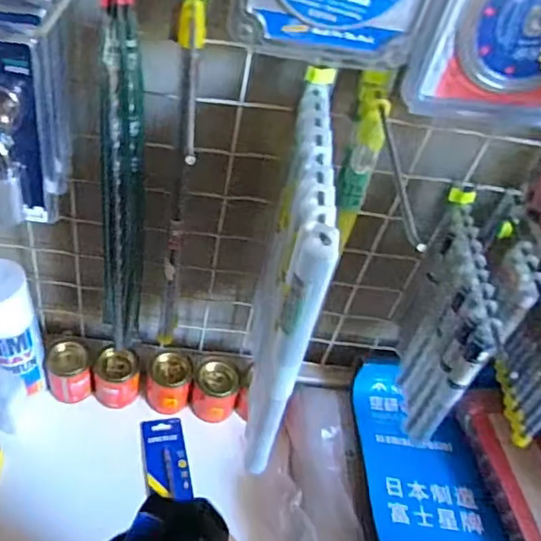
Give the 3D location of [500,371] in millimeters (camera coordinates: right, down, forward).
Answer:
(232, 107, 636)

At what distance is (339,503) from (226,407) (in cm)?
16.5

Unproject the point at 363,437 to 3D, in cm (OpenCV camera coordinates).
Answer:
(10.2, 19.4, 68.0)

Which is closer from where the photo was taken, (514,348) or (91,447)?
(514,348)

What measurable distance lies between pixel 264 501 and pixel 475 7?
0.503m

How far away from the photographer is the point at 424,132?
0.535m

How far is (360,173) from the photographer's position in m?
0.496

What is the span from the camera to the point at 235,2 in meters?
0.418

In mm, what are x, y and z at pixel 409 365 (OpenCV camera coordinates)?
(136, 99, 617)

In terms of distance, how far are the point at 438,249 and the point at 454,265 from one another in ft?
0.155

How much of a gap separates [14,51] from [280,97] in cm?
24.5

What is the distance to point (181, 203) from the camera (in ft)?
1.690

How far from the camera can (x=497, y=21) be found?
42.6 centimetres

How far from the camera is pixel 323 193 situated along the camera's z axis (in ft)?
1.254

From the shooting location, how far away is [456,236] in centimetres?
54.9

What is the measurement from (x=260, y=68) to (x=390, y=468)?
0.442 metres

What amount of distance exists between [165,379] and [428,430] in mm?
295

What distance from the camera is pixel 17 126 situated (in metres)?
0.377

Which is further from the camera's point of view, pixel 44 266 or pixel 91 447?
pixel 91 447

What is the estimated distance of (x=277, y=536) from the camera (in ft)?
2.013
